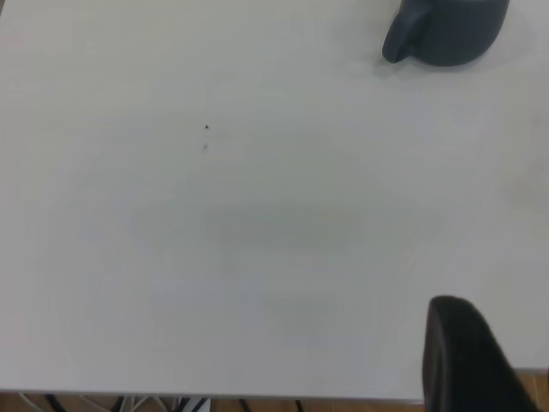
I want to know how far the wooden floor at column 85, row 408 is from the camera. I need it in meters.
1.284 metres
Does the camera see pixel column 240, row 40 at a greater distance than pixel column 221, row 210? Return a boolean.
true
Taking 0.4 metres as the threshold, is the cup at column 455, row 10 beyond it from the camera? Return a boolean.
true
